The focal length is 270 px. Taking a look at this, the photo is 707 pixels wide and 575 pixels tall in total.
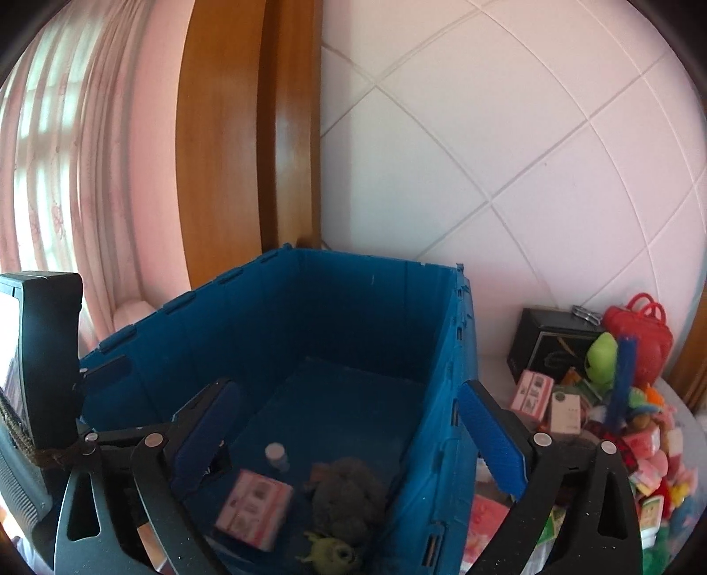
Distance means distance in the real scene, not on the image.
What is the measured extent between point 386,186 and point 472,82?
0.372 meters

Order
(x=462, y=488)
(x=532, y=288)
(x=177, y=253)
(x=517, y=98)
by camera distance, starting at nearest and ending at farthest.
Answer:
(x=462, y=488)
(x=517, y=98)
(x=532, y=288)
(x=177, y=253)

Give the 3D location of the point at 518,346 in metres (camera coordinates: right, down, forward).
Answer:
(0.464, 0.121, 0.635)

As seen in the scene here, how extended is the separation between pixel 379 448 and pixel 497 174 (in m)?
0.668

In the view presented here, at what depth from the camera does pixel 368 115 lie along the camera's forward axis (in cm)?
56.6

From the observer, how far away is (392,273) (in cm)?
56.7

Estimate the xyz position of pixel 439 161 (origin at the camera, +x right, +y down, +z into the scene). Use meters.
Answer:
(0.221, -0.340, 0.573)

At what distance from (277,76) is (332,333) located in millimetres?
662

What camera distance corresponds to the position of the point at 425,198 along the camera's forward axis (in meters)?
0.622

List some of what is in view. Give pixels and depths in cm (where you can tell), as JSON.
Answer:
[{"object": "pink carton", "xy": [255, 509]}, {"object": "green one-eyed monster toy", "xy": [332, 553]}, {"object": "black box", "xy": [548, 350], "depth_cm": 53.7}, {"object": "red toy bag", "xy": [641, 341]}, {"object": "small white-capped bottle", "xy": [277, 456], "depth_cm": 39.4}, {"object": "deep blue plastic crate", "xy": [442, 442], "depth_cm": 16.6}]

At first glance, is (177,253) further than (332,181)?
Yes

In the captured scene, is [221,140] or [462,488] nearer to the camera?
[462,488]

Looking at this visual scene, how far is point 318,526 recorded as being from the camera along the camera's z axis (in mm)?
293

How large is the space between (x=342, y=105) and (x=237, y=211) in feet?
1.261

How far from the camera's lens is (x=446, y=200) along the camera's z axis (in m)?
0.608

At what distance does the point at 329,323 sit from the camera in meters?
0.664

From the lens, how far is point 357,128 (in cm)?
58.9

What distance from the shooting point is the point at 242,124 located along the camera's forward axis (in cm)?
50.6
